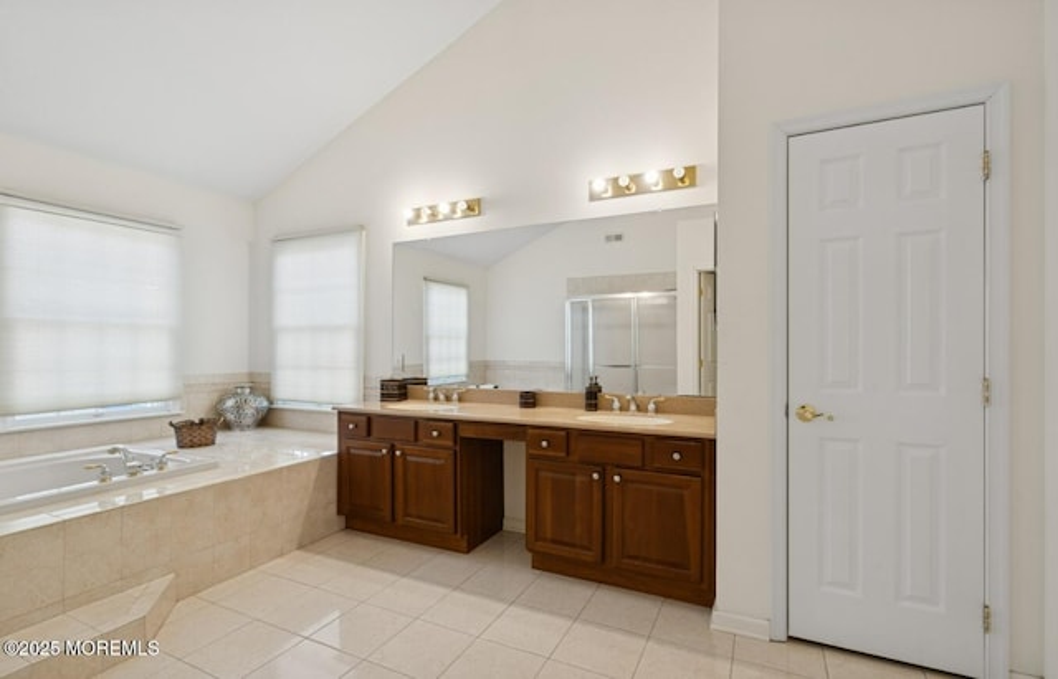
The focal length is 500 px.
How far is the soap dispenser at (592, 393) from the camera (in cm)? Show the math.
Edges: (593, 375), (593, 411)
True size ≈ 22.1 cm
Size in the image = 411 − 375 = 36 px
Depth = focal length × true size ÷ size in the image = 500 × 22.1 ÷ 36 = 306.9 cm
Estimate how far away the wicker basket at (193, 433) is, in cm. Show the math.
Edges: (169, 425), (218, 420)
True size ≈ 36.0 cm
Size in the image = √((218 − 169)² + (425 − 420)²) = 49 px
Depth = focal length × true size ÷ size in the image = 500 × 36.0 ÷ 49 = 367.3 cm
